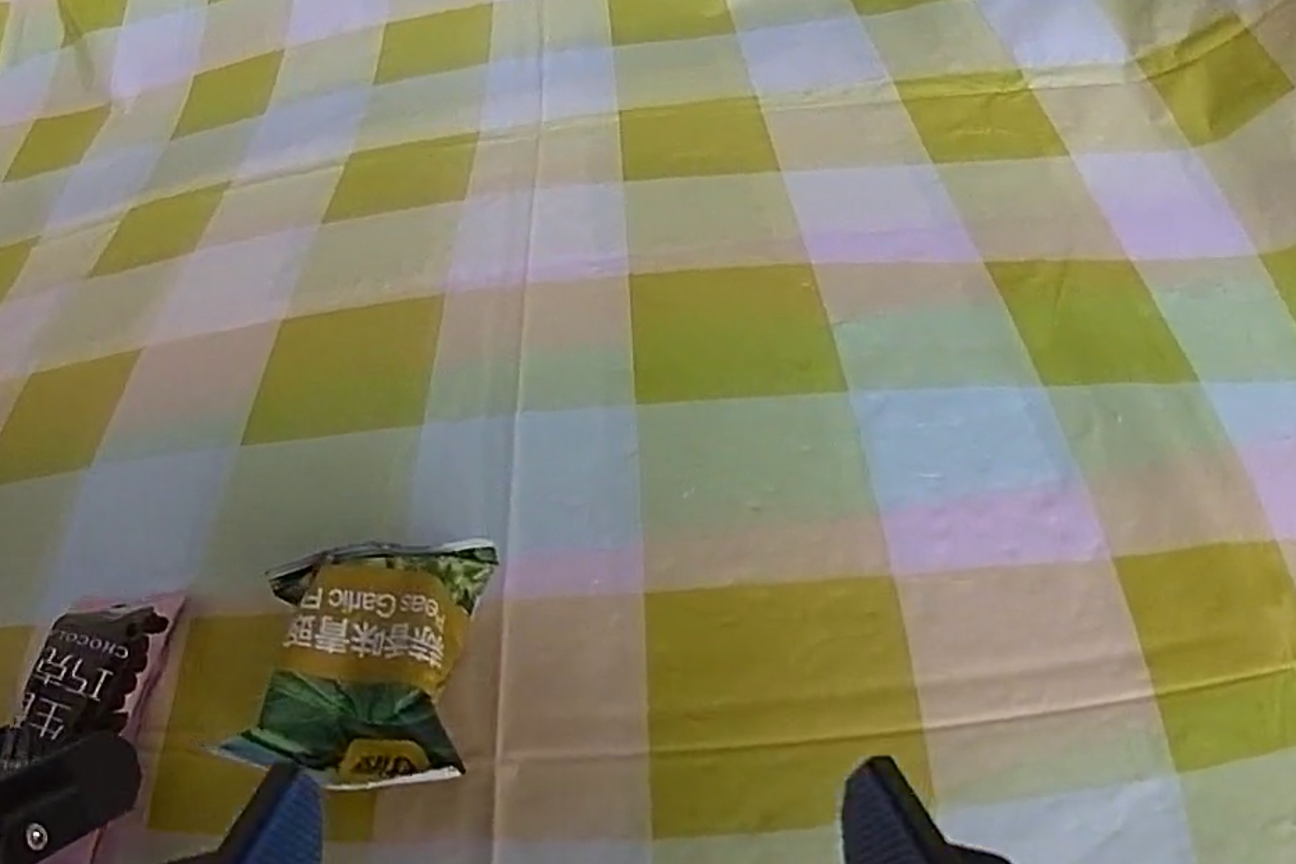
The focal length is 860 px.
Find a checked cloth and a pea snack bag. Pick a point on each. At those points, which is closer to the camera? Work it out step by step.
Checked cloth: pixel (798, 336), depth ≈ 22.7 cm
Pea snack bag: pixel (373, 671), depth ≈ 16.6 cm
Depths: 16.6 < 22.7
Answer: pea snack bag
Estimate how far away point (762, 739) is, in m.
0.166
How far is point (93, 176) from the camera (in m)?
0.356
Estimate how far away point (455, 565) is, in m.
0.178
